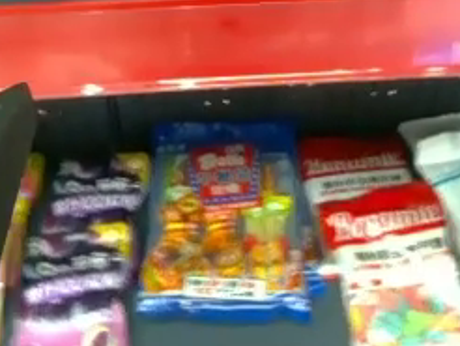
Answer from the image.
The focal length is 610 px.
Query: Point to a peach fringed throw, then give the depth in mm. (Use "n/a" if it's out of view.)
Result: n/a
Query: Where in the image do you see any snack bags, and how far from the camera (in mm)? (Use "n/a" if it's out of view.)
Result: x=221, y=219, 612mm
